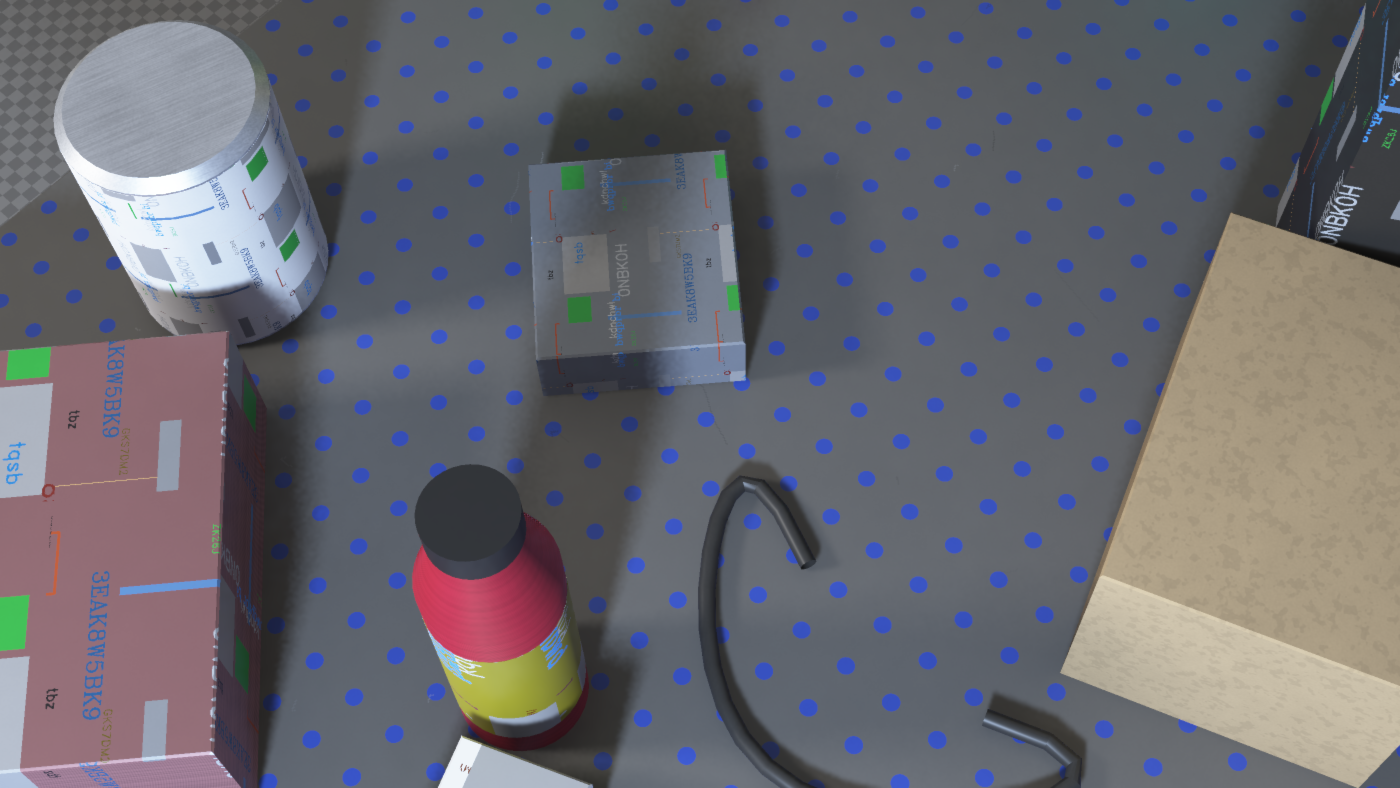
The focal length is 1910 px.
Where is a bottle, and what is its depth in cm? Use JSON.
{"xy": [498, 610], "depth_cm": 55.2}
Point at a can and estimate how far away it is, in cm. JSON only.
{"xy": [194, 178], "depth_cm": 63.6}
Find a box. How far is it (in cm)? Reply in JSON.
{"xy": [635, 273], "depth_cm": 70.6}
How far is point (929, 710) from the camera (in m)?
0.654
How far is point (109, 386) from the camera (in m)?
0.654
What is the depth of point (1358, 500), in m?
0.593
